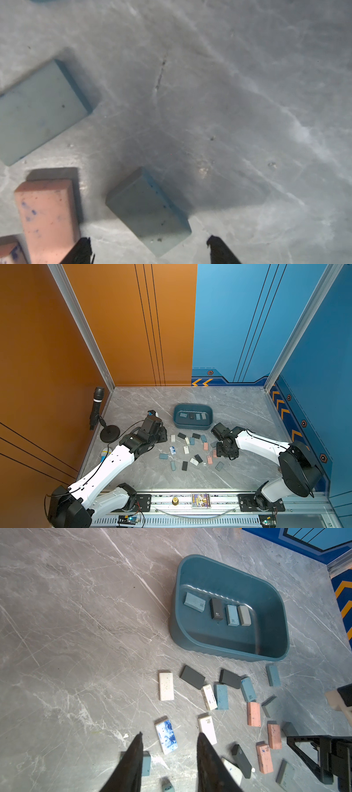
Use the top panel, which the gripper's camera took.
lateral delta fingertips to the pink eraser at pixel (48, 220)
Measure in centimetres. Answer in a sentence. Laterally, the pink eraser at pixel (48, 220) lies away from the gripper tips by 5.2 centimetres to the left.
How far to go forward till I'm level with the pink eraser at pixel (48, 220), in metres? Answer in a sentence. The forward offset of the pink eraser at pixel (48, 220) from the gripper's fingertips along the tool axis is 0.007 metres.
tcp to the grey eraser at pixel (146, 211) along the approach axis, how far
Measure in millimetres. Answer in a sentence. The forward offset of the grey eraser at pixel (146, 211) from the gripper's fingertips along the tool axis is 13 millimetres.
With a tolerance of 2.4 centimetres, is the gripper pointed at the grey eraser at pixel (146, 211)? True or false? true
